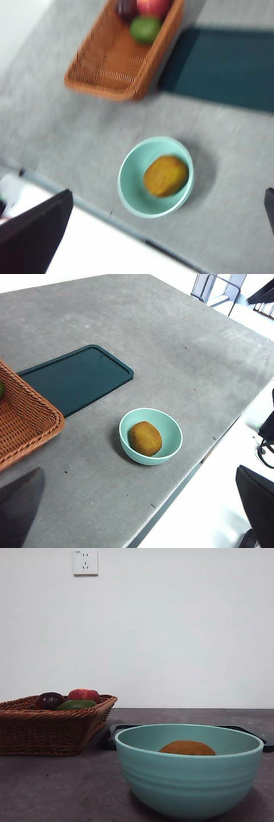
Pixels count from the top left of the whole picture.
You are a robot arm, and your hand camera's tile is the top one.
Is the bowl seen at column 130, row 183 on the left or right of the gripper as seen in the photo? Left.
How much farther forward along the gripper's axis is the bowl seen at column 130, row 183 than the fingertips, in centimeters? 25.3 cm.
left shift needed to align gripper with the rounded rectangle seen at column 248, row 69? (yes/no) No.
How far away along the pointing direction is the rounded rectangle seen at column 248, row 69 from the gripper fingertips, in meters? 0.355 m.
